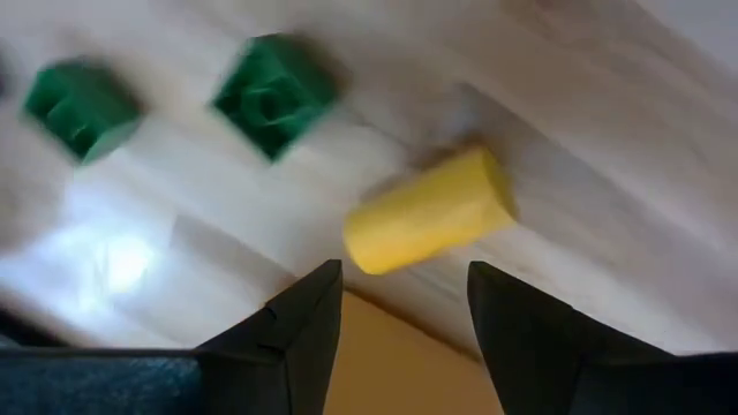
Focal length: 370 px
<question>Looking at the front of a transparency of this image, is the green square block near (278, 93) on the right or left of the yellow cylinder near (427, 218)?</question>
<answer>left</answer>
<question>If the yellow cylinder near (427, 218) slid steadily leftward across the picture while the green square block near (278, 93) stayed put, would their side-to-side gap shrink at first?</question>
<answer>yes</answer>
